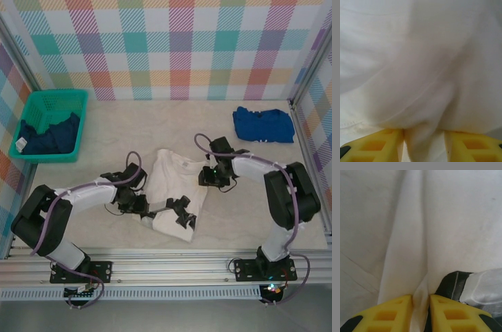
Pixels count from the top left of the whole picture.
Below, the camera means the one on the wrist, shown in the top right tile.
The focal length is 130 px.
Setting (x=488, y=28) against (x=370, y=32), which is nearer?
(x=488, y=28)

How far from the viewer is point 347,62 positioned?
0.110 meters

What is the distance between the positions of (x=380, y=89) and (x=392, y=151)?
49 mm

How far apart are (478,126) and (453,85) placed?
30 mm

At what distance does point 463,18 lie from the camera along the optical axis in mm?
74

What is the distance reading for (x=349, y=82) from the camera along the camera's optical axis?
11.2 cm

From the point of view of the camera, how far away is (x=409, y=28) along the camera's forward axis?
0.283ft

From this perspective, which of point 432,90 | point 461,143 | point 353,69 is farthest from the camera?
point 353,69

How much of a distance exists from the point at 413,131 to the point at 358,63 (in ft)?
0.226

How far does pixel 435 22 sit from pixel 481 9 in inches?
1.02

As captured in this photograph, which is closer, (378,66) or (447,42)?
(447,42)

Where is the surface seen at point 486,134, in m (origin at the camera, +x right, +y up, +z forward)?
(0.043, -0.035, 0.086)

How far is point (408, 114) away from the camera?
0.088 m

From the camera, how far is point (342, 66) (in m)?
0.112

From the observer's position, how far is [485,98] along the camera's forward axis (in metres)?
0.081

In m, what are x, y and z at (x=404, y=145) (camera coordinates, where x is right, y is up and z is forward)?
(-0.012, -0.046, 0.095)

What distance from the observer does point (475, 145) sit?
0.070 metres
